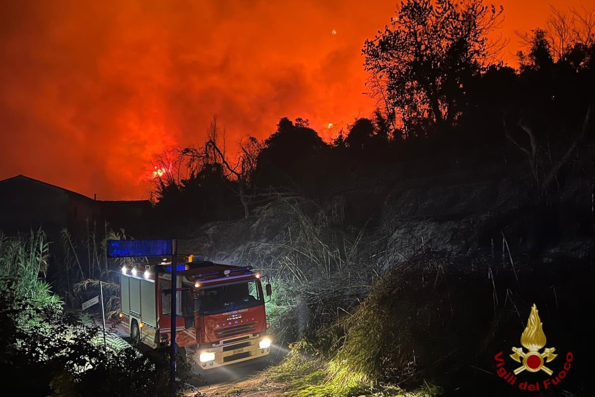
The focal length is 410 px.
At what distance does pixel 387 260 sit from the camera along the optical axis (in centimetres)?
1187

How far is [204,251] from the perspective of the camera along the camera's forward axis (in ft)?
73.4

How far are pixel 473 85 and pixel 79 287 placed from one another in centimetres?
1979

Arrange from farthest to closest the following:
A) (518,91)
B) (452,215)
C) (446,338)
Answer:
1. (518,91)
2. (452,215)
3. (446,338)

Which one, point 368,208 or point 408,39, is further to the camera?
point 408,39

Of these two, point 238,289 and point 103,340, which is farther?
point 238,289

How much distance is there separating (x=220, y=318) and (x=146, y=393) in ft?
13.6

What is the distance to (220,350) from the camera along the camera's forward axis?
8.79m

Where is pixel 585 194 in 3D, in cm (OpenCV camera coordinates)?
(794, -12, 1134)

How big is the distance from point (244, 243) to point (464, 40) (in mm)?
15047

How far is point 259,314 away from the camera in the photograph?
9328mm

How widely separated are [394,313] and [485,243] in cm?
660

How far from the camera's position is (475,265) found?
24.5 feet

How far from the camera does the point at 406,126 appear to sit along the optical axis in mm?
23375

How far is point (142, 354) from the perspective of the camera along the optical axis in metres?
5.33

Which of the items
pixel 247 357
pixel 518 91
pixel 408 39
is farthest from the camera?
pixel 408 39

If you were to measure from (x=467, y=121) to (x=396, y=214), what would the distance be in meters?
6.95

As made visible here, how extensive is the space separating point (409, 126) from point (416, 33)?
492 cm

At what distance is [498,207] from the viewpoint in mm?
13781

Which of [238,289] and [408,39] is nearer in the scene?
[238,289]

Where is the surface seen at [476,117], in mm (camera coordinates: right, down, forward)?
(8585, -3883, 19703)

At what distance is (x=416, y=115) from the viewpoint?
75.3 feet

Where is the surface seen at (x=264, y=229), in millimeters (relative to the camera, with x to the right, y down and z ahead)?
(-1611, 1491, 19797)
